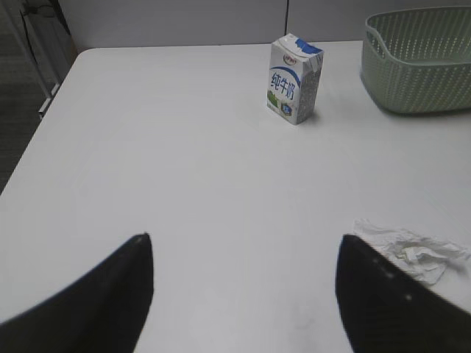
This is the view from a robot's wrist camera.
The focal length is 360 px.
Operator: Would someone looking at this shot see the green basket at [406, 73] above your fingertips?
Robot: yes
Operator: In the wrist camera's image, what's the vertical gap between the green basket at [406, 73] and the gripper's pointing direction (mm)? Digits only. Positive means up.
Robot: +20
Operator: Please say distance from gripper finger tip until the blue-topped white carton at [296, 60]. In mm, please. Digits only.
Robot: 381
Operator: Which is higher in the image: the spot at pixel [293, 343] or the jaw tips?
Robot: the jaw tips
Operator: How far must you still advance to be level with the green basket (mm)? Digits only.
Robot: 384
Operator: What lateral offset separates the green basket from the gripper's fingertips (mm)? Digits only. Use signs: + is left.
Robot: -215
